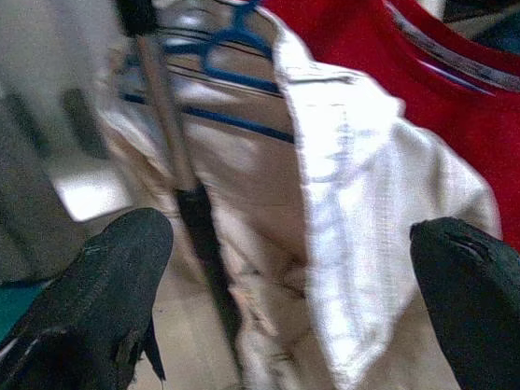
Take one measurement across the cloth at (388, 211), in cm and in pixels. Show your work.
Actual size ≈ 19.1 cm
Edge pixels: (223, 251), (489, 188)
Size in the image = √((489 − 223)² + (251 − 188)²) = 273 px
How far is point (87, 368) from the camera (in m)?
0.063
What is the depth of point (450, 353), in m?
0.085
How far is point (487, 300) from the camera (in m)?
0.072
